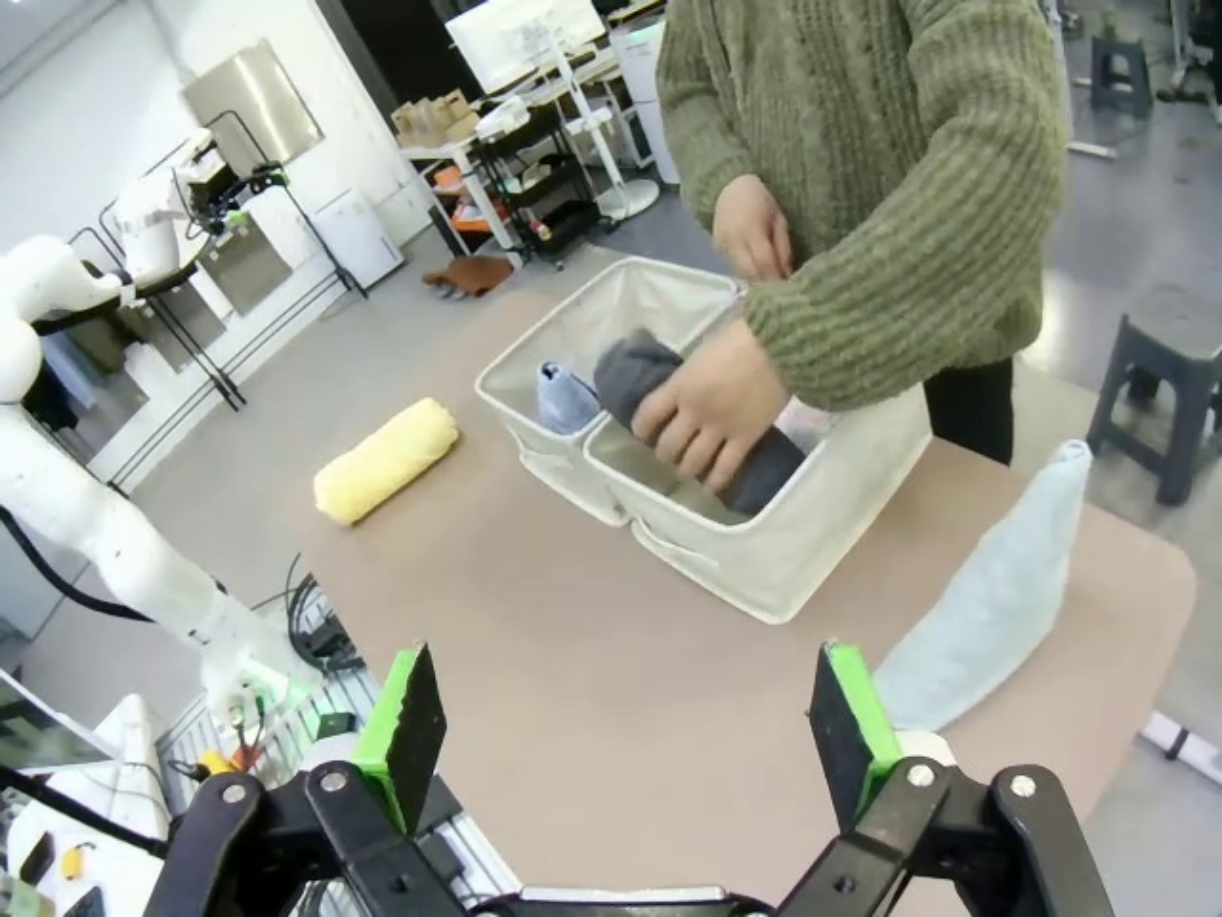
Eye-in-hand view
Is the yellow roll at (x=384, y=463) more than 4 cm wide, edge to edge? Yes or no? yes
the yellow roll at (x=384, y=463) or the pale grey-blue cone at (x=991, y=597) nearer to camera the pale grey-blue cone
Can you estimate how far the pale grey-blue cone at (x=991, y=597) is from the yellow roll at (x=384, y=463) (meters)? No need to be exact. 0.79 m
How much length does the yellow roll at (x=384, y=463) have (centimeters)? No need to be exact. 24 cm
